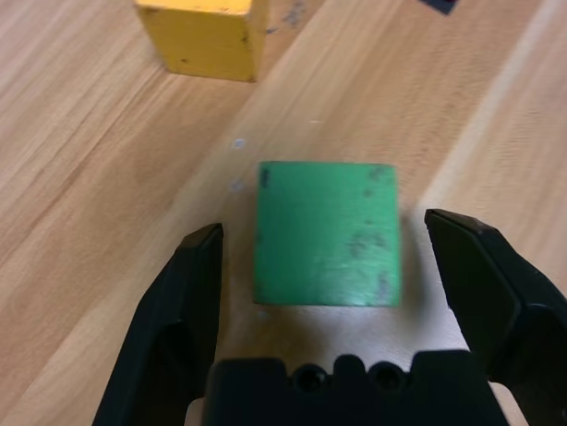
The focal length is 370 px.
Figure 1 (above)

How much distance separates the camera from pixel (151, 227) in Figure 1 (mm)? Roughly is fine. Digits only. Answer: 141
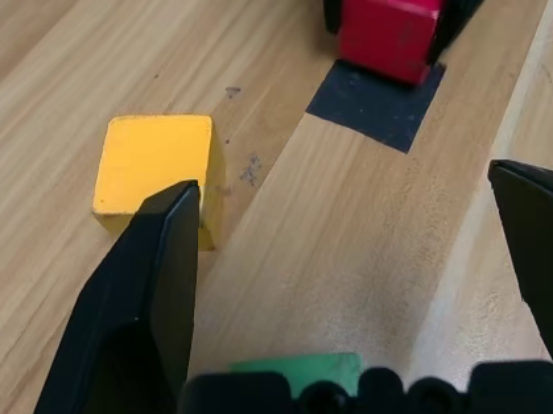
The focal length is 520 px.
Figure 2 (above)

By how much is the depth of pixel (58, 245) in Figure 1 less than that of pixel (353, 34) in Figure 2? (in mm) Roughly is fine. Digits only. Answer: 86
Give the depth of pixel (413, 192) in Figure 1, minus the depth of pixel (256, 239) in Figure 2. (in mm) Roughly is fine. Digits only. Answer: -67
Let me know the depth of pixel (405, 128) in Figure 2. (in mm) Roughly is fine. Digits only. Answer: 231
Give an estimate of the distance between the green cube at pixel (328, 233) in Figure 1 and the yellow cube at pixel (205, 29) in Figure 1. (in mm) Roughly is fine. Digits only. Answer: 81
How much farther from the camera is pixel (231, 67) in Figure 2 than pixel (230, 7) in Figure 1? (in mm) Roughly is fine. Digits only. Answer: 130
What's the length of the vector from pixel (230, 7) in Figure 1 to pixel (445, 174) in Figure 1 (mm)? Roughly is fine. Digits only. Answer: 101
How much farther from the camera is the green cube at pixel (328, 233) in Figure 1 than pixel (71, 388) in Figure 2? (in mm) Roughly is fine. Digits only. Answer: 38
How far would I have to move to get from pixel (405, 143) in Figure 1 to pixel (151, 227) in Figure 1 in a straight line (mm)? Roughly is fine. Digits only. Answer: 107
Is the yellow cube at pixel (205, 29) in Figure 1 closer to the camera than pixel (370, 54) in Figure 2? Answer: Yes.
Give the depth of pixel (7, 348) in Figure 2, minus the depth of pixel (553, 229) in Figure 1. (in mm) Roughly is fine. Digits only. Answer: 52
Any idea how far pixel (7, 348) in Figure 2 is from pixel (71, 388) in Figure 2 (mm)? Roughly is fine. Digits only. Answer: 146
